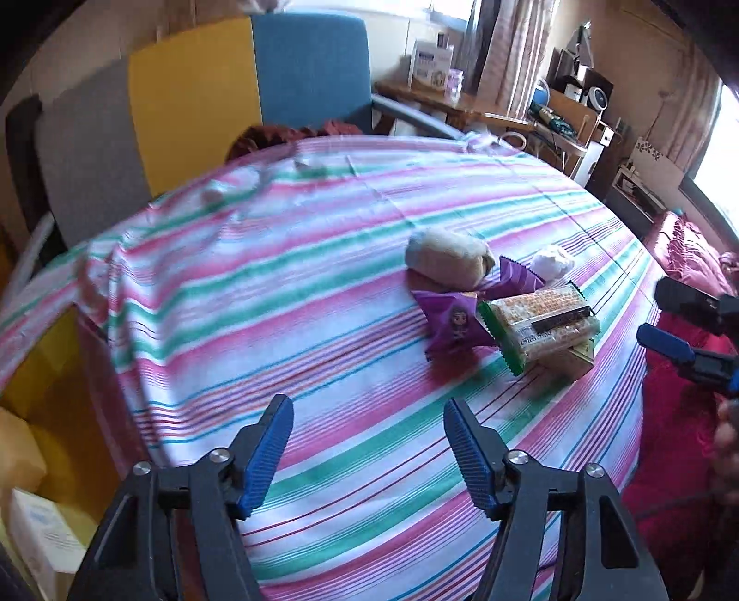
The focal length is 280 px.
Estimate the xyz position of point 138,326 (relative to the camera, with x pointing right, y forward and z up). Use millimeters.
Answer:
(-198, 188, -2)

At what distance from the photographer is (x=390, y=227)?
300mm

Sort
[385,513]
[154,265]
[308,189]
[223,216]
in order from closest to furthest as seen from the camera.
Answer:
1. [385,513]
2. [154,265]
3. [223,216]
4. [308,189]

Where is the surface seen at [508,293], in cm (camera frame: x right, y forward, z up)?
(12.7, 23.3, 2.7)

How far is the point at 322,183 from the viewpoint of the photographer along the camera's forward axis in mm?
336

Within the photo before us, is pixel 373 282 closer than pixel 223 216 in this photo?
Yes

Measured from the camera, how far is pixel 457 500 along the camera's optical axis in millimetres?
148

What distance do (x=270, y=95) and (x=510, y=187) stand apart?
0.691 metres

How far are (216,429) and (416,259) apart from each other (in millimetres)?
206

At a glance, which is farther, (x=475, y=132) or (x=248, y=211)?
(x=475, y=132)

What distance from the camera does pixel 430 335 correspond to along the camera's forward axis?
223mm

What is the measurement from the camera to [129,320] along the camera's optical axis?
18.7cm

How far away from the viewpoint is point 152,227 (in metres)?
0.270

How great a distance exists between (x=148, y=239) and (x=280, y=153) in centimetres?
22.5

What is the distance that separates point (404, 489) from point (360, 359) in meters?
0.096

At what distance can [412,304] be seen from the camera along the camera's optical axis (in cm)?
23.9

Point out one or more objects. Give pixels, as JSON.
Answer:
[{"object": "blue chair", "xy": [314, 69]}]

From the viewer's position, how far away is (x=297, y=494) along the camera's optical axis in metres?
0.144
